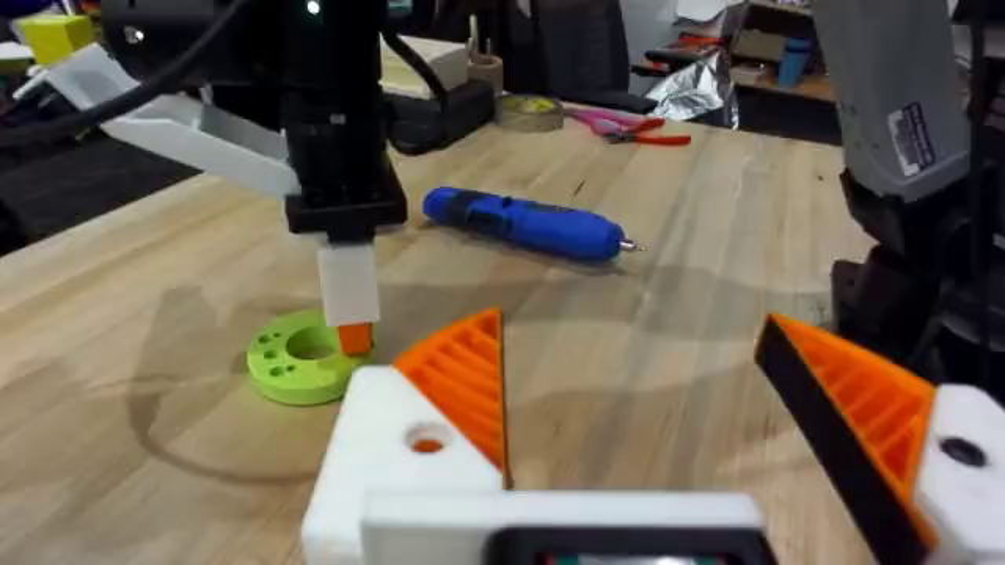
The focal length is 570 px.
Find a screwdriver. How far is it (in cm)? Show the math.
Pixel: (526, 223)
Edges: (422, 204), (636, 247)
Apparent size = sqrt((636 - 422)^2 + (247 - 204)^2) = 218 px
Actual size: about 21.9 cm
Distance = focal length * actual size / apparent size = 570 * 21.9 / 218 = 57.3 cm
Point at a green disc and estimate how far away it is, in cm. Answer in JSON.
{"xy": [302, 357], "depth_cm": 42.0}
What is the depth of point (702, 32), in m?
1.940
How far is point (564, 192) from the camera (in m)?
0.685
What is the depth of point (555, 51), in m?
1.494
